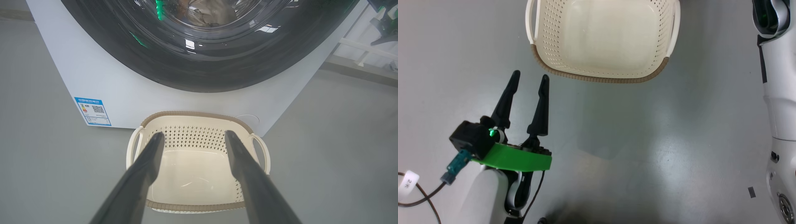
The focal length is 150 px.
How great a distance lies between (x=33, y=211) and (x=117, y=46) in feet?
1.253

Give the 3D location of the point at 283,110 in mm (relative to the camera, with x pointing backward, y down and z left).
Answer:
(-433, 4, -243)

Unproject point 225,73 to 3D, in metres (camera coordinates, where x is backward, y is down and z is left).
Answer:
(-0.288, -0.066, -0.051)

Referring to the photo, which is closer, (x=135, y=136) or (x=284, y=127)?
(x=135, y=136)

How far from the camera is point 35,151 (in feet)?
1.235

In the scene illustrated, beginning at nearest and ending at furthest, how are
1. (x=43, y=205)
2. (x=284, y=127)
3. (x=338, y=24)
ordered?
(x=338, y=24)
(x=43, y=205)
(x=284, y=127)

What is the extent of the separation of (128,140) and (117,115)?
0.086m

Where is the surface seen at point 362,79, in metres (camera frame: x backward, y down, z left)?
(-1.079, -0.220, -1.222)

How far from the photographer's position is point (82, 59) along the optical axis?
0.965 feet

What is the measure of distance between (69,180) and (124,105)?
0.711 feet

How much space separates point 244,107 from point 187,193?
0.266m

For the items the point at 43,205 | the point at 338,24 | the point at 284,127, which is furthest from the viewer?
the point at 284,127

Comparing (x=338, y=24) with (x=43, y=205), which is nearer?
(x=338, y=24)

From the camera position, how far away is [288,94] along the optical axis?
1.284ft

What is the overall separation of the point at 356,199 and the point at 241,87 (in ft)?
1.691

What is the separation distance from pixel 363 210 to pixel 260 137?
0.350 m

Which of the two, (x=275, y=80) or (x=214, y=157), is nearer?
(x=275, y=80)

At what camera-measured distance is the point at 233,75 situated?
0.947ft

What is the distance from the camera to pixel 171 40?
274 millimetres

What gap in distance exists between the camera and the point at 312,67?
0.339 meters

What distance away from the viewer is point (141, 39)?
0.834 feet

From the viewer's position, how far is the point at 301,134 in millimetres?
590

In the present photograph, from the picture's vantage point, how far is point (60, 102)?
1.640ft
